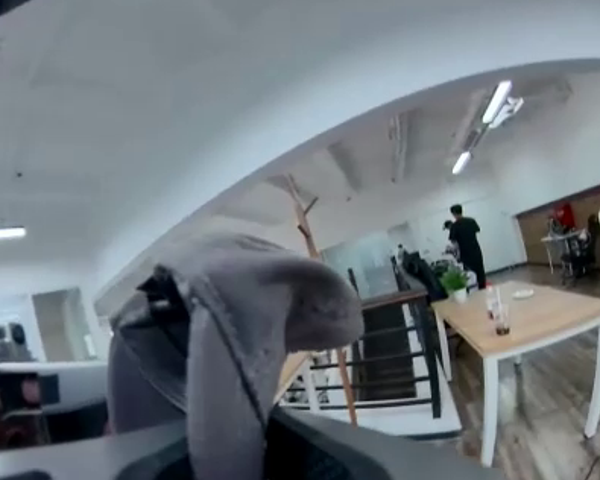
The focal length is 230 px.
[request] Which one is more in the foreground, the point at <175, 169> or the point at <252, 149>?
[reply] The point at <252, 149>.
[request] what is distance of the point at <249, 152> to the camera
[feet]
[reply] 5.8 feet.
[request] is the point at <347, 149> nearer to camera compared to the point at <357, 283>
(yes/no)
[reply] Yes.
[request] Is it the case that the point at <339, 101> is closer to the camera than the point at <360, 207>? (yes/no)
[reply] Yes.
[request] Say how far the point at <339, 101> is from the point at <249, 152>. [feet]
[reply] 2.4 feet.
[request] Any idea how far the point at <357, 283> is from the point at <360, 207>, in feet?
[reply] 7.1 feet.
